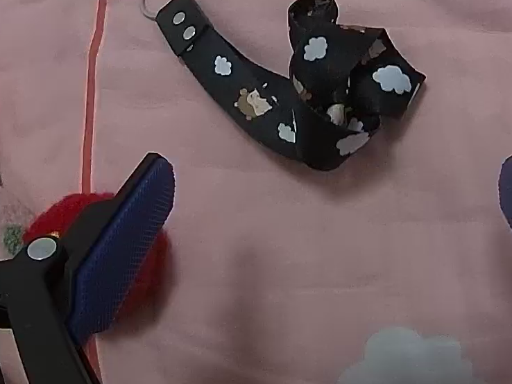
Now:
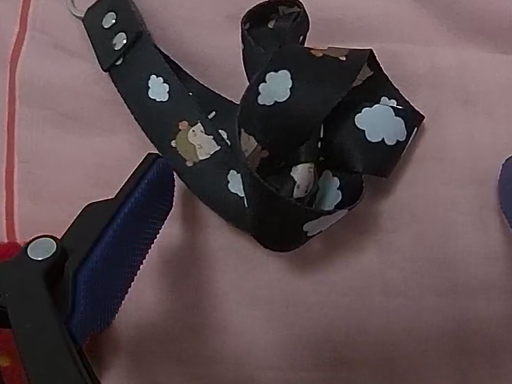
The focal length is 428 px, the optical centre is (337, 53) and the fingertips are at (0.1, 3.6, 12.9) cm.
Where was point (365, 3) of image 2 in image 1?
out of view
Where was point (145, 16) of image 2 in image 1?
[209, 14]
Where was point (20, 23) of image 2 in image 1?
[97, 25]
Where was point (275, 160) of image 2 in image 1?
[315, 102]
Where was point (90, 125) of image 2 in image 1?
[164, 99]
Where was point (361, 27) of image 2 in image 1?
[376, 14]
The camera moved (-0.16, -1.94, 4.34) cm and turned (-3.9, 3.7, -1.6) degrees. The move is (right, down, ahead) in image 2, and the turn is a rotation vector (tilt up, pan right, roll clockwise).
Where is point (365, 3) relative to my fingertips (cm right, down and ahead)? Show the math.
Match in image 1: out of view, so can't triangulate
Depth ≈ 14.1 cm
Right of the camera = (x − centre x) × depth / focal length = (365 − 337) × 14.1 / 428 = 0.9 cm
Down from the camera = (y − centre y) × depth / focal length = (3 − 53) × 14.1 / 428 = -1.6 cm
Offset = (right, down, depth) − fingertips = (0.9, -1.6, 14.1) − (0.1, 3.6, 12.9) = (0.8, -5.2, 1.2) cm
Between the fingers? no
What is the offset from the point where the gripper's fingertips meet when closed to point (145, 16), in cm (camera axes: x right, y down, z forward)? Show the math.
Match in image 1: (209, 14)
Lens distortion: large, but it has little effect on this depth
With the camera's turn undone = (209, 14) rotated by (3.9, -3.7, 1.6) degrees = (179, -21)
Parallax in y = -21 − 16 = -37 px
Pixels from centre = -21 − 53 = -74 px
Depth = (focal length × move down − pixels from centre × move ahead) / parallax = (428 × (-1.94) − (-74) × 4.34) / (-37) = (-830.32 − (-321.16)) / (-37) = -509.16 / (-37) = 13.8 cm
Right of the camera ≈ -6.7 cm
Down from the camera ≈ -1.3 cm
Offset = (right, down, depth) − fingertips = (-6.7, -1.3, 13.8) − (0.1, 3.6, 12.9) = (-6.8, -4.9, 0.9) cm
Between the fingers? no
